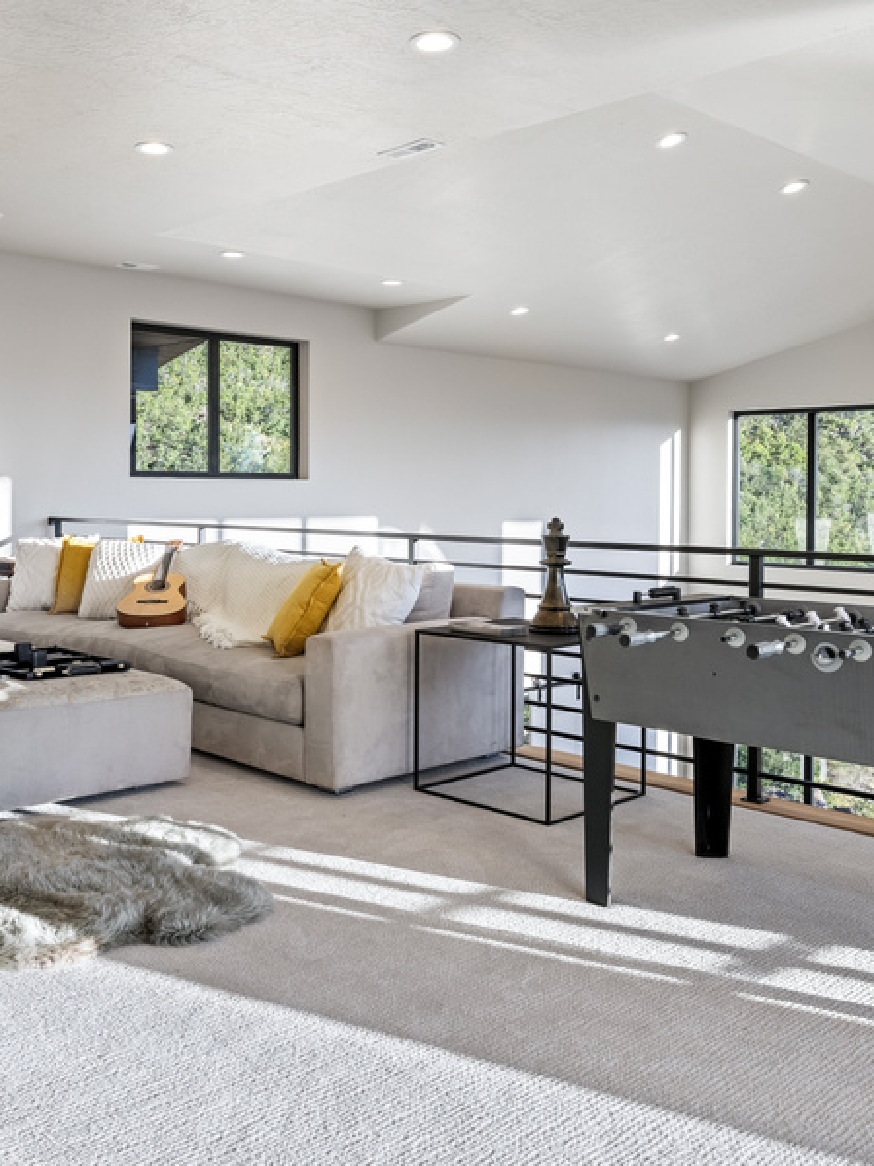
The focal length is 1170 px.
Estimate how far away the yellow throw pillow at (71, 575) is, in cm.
580.1
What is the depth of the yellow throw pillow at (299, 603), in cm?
434.4
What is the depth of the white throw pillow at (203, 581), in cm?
516.4
